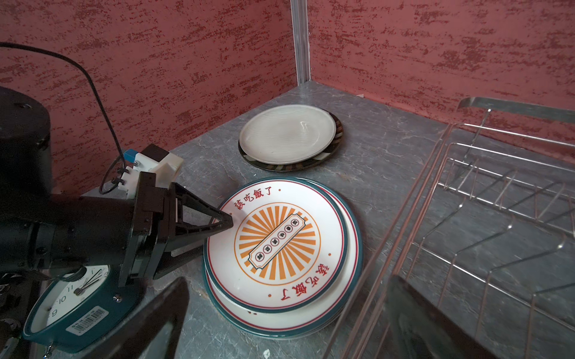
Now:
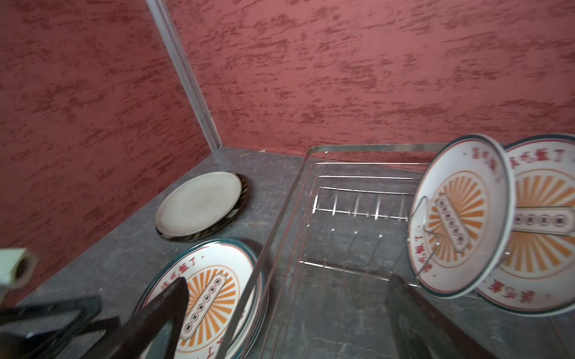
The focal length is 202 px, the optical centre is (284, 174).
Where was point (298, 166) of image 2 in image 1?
[412, 124]
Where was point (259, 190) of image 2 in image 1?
[353, 140]
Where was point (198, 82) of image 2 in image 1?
out of view
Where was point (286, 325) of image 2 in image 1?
[378, 309]
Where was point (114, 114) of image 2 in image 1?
[217, 12]
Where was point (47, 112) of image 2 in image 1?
out of view
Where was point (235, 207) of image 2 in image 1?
[326, 151]
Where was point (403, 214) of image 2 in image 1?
out of view
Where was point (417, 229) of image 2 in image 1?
out of view
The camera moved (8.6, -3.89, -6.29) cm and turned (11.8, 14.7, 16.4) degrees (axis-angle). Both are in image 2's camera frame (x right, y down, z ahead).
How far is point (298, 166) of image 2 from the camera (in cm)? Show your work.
Same point in image 1: (412, 124)
Lens distortion: small
Corrected for the turn = (412, 124) rotated by (-11.8, -14.7, -16.4) degrees = (335, 147)
Disparity in x = 335 - 298 = 37 px
Pixels from centre = 335 - 284 = 51 px
Depth = (focal length · move right - pixels from centre · move ahead) / disparity = (202 · 8.6 - 51 · (-6.29)) / 37 = (1737.2 - (-320.79)) / 37 = 2057.99 / 37 = 55.6 cm
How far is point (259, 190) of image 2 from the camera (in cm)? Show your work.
Same point in image 1: (353, 140)
Lens distortion: small
Corrected for the turn = (353, 140) rotated by (-11.8, -14.7, -16.4) degrees = (293, 172)
Disparity in x = 293 - 259 = 34 px
Pixels from centre = 293 - 284 = 9 px
Depth = (focal length · move right - pixels from centre · move ahead) / disparity = (202 · 8.6 - 9 · (-6.29)) / 34 = (1737.2 - (-56.61)) / 34 = 1793.81 / 34 = 52.8 cm
